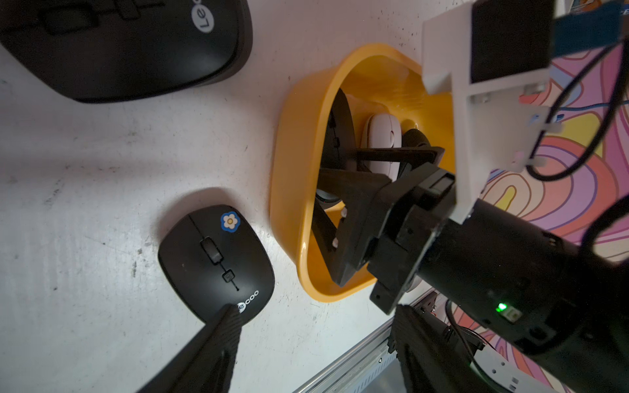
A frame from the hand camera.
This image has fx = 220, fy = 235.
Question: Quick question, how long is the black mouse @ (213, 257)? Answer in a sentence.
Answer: Taking its longest dimension, the black mouse @ (213, 257) measures about 8.5 centimeters.

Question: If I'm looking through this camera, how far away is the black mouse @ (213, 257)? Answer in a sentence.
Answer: The camera sees the black mouse @ (213, 257) at a depth of 13.8 centimeters.

